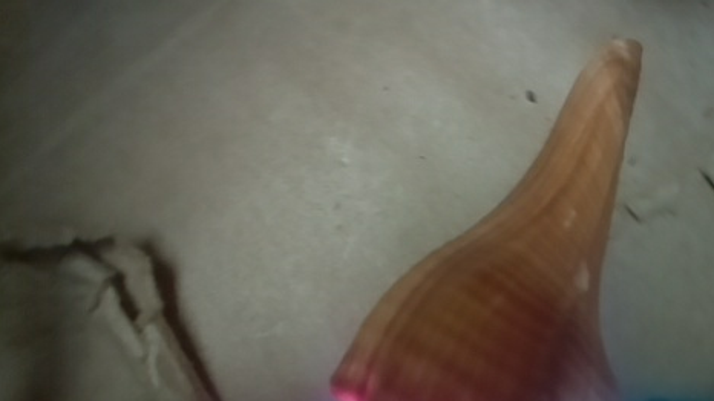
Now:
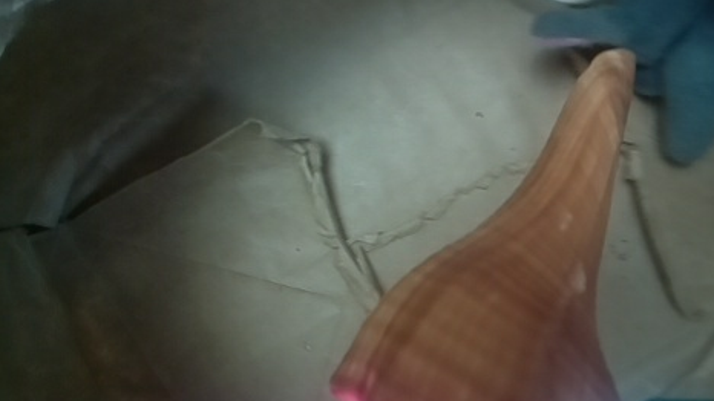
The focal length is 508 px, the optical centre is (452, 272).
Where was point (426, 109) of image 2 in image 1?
[427, 85]
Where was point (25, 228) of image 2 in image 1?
out of view
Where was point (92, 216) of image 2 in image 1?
out of view
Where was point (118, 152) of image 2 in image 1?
out of view
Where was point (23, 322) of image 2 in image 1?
out of view
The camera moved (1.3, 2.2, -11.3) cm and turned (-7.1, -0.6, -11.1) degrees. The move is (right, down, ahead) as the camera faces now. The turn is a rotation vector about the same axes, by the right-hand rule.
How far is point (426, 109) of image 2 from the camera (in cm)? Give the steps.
Match in image 1: (427, 85)
Lens distortion: small
Corrected for the turn = (427, 85) rotated by (7.1, 0.6, 11.1) degrees = (476, 9)
Disparity in y = 9 - 109 = -100 px
Pixels from centre = 9 - 272 = -263 px
Depth = (focal length * move down - pixels from centre * move ahead) / disparity = (508 * 2.2 - (-263) * (-11.3)) / (-100) = (1117.6 - 2971.9) / (-100) = -1854.3 / (-100) = 18.5 cm
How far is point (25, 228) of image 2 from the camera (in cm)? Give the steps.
Match in image 1: out of view, so can't triangulate
Estimated depth: about 18.2 cm
